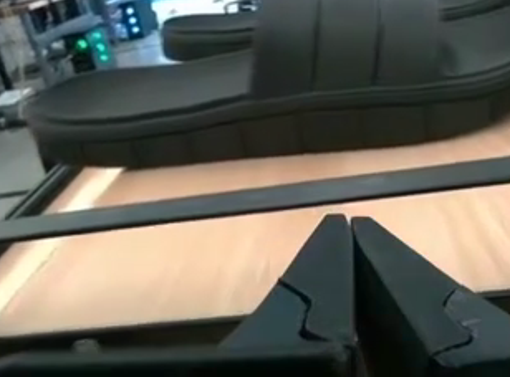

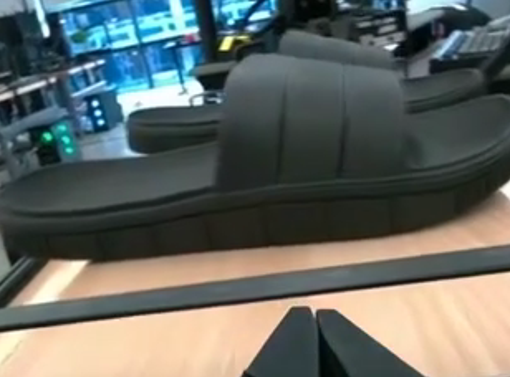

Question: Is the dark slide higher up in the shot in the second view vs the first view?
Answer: no

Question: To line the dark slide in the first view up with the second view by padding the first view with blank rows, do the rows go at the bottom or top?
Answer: top

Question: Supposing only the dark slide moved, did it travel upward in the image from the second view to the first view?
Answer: yes

